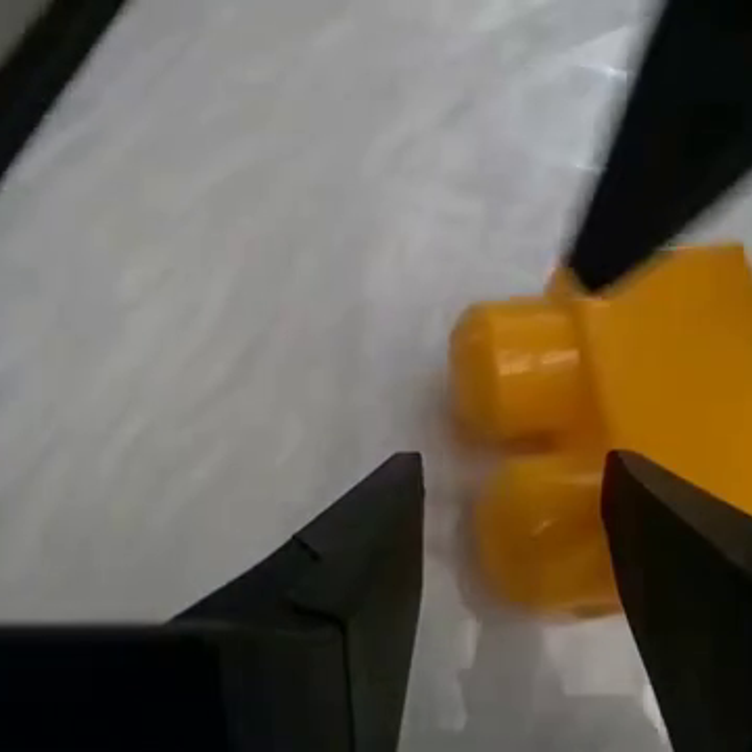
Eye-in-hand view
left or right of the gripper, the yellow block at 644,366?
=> Pretty sure it's right.
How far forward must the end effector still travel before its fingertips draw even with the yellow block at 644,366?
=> Roughly 10 millimetres ahead of the tips.
